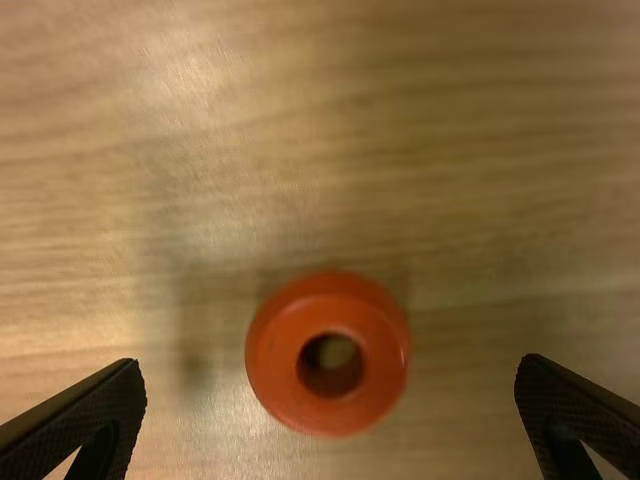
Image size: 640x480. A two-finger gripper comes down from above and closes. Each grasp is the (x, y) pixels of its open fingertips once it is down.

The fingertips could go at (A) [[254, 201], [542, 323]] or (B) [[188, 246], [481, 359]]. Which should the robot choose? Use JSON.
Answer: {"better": "B", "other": "slips"}

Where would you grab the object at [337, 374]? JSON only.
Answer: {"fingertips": [[212, 347], [439, 329]]}

